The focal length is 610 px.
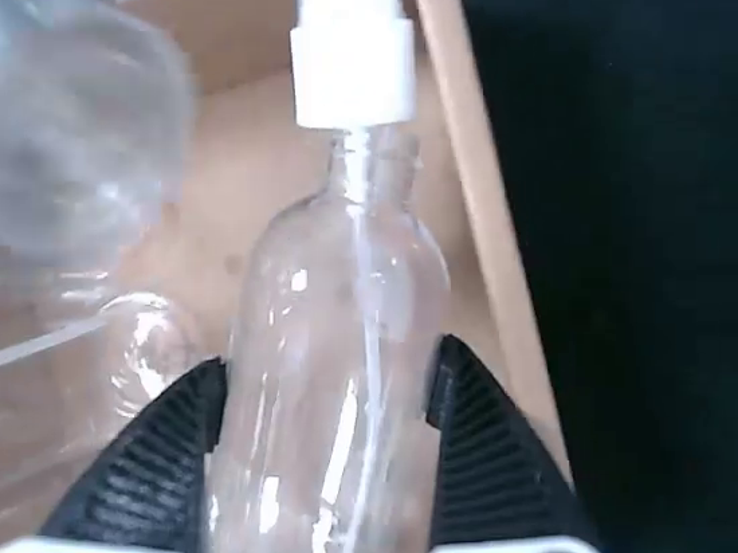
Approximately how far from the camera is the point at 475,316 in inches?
6.02

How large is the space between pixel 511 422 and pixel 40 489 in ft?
0.48

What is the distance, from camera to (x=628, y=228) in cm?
14.6

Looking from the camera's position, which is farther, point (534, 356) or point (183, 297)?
point (183, 297)

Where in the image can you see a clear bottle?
(328, 316)

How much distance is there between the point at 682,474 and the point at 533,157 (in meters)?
0.08

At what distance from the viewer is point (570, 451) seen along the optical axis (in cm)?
15.1

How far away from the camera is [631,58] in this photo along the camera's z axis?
144 mm

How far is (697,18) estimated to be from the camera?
0.460ft

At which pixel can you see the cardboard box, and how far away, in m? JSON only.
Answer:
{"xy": [478, 207], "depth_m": 0.103}

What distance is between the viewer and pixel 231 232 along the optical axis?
16.9 cm

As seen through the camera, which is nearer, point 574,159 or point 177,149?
point 574,159

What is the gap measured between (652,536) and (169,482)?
0.12 m

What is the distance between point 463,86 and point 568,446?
3.67 inches

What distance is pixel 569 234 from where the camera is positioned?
14.9 centimetres

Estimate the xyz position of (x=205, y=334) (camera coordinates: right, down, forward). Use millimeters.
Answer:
(-47, 17, 173)

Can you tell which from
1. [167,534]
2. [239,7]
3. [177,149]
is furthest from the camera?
[177,149]

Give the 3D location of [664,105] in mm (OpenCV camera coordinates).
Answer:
(67, -39, 143)

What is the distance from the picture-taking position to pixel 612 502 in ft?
0.49
